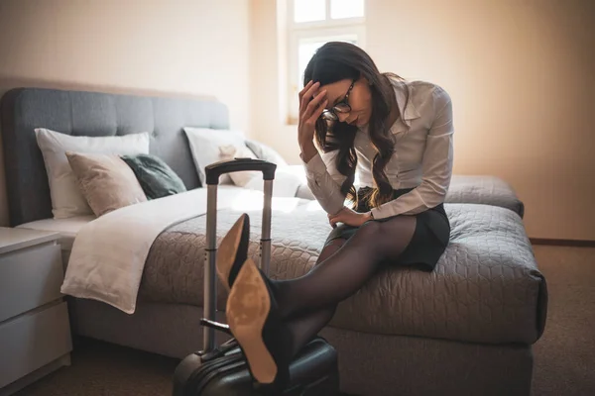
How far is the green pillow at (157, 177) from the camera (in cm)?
231.2
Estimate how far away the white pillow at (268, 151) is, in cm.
334.2
